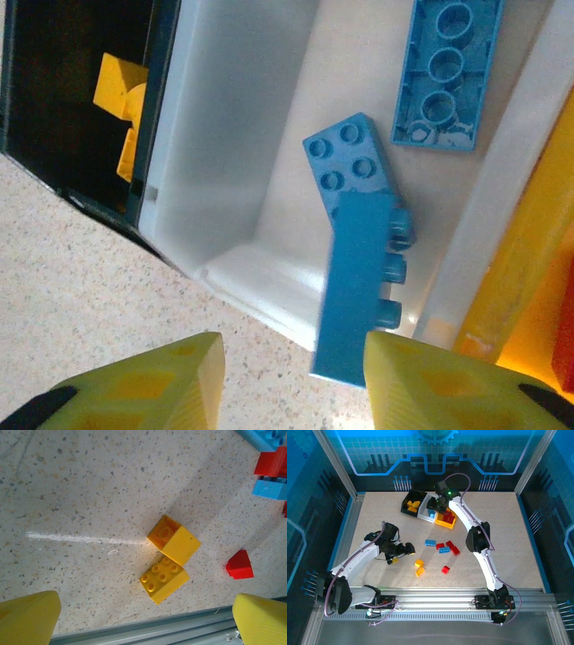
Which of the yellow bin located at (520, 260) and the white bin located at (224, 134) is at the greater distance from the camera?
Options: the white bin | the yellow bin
the white bin
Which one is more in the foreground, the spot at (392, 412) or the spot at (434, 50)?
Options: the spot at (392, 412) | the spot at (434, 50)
the spot at (392, 412)
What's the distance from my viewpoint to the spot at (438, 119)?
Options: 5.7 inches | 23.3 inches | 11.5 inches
5.7 inches
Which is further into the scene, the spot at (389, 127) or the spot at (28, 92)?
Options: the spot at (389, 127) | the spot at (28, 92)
the spot at (28, 92)
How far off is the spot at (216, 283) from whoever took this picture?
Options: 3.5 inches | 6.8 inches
6.8 inches
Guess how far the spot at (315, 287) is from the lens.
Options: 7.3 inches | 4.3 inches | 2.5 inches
7.3 inches
